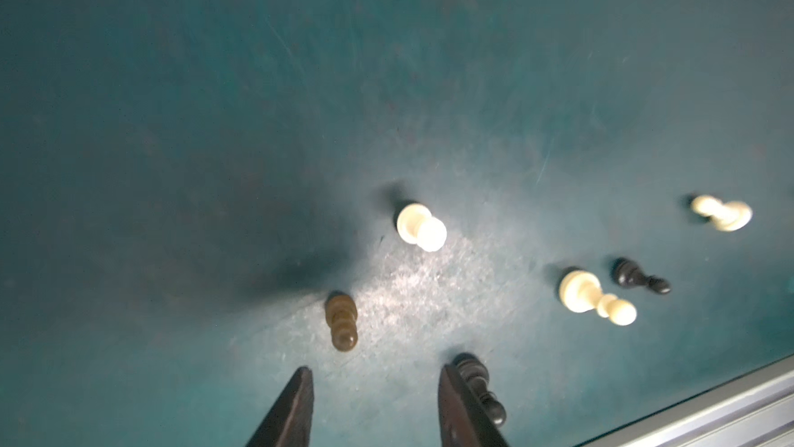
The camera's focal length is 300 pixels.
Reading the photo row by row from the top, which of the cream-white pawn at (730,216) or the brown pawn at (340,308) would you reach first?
The cream-white pawn
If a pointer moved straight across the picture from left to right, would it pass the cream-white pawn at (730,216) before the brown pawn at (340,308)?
No
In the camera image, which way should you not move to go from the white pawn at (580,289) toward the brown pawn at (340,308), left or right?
Right
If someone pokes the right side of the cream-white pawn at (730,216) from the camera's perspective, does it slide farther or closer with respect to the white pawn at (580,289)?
Closer
